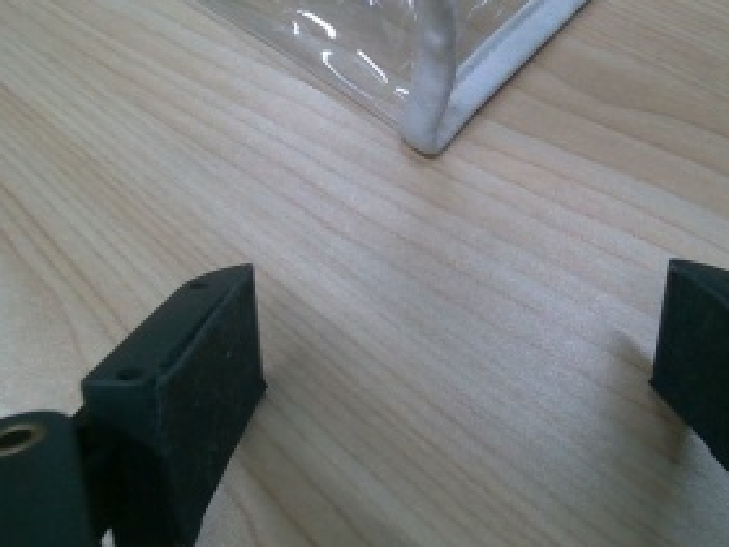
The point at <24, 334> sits 11.7cm from the camera.
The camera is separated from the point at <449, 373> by 10.7cm.
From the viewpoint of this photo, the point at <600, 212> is 12.0cm away.
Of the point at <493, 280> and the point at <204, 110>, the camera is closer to the point at <493, 280>.
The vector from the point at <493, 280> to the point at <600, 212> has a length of 3.0cm.
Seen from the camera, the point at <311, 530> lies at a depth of 9.7cm.
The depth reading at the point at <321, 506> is 9.8cm.
